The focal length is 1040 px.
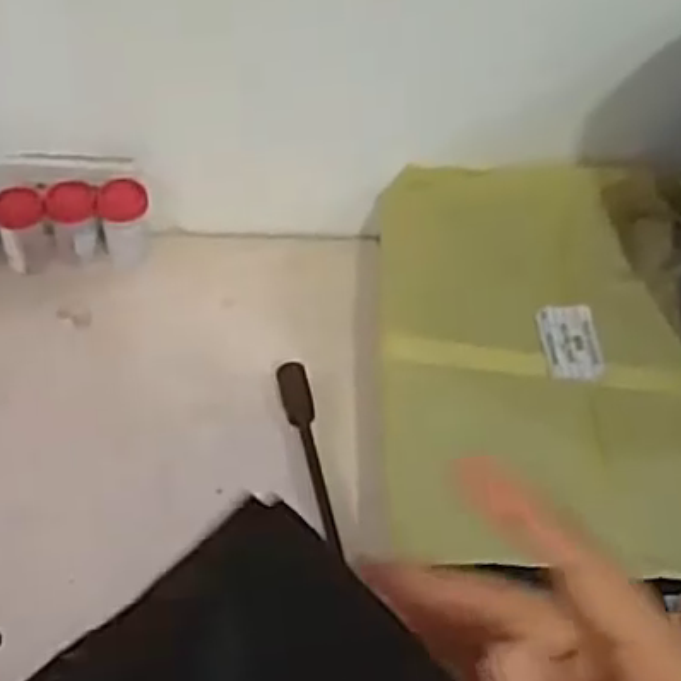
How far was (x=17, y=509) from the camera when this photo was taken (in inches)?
29.14

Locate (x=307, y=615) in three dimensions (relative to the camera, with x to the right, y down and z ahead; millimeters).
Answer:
(-10, 80, 301)

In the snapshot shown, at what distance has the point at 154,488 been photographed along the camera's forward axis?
2.492ft

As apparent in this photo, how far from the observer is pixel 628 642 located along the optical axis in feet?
0.929

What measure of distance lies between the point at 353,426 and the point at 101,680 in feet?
1.668

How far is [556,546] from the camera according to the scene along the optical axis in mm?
292

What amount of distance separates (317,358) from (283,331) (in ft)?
0.136

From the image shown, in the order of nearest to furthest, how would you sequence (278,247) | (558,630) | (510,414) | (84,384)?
1. (558,630)
2. (510,414)
3. (84,384)
4. (278,247)

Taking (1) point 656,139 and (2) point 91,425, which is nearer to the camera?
(2) point 91,425

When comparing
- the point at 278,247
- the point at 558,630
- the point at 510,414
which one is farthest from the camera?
the point at 278,247

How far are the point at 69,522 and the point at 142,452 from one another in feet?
0.258

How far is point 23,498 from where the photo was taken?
74.5 cm

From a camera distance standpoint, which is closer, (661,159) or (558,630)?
(558,630)

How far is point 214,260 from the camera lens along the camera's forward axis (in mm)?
921

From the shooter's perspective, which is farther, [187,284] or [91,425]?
[187,284]

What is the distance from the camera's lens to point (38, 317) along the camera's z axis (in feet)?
2.859

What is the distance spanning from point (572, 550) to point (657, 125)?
0.661m

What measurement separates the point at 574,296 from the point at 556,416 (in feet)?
0.410

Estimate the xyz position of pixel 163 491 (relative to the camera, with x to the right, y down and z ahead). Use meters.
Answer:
(-0.130, 0.111, 0.757)

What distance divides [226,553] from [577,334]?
55.4cm

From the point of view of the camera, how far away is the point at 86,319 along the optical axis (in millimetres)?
873

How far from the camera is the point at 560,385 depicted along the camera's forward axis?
2.478ft

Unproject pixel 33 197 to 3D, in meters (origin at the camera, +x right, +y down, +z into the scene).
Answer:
(-0.262, -0.122, 0.876)
